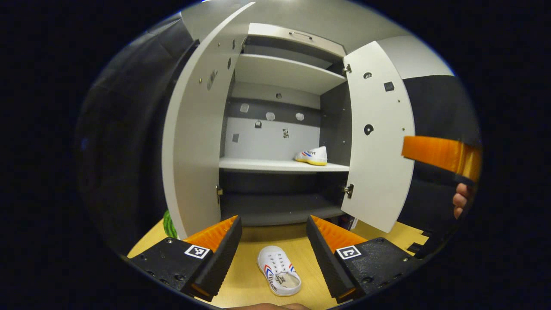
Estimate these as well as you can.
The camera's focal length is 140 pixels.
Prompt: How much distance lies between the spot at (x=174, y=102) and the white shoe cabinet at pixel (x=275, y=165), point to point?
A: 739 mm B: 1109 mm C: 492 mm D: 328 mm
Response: D: 328 mm

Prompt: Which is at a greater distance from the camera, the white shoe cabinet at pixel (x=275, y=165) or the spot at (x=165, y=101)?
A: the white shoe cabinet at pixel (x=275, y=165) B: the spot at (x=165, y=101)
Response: B: the spot at (x=165, y=101)

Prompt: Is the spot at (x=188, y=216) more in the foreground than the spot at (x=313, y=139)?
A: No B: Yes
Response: B: Yes

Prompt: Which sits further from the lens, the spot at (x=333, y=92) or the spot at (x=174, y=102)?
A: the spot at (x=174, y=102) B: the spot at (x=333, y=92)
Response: B: the spot at (x=333, y=92)

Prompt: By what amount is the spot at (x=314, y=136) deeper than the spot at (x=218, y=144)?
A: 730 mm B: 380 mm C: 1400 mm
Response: B: 380 mm

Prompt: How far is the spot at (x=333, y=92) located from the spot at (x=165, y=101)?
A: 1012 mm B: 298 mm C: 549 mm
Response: A: 1012 mm

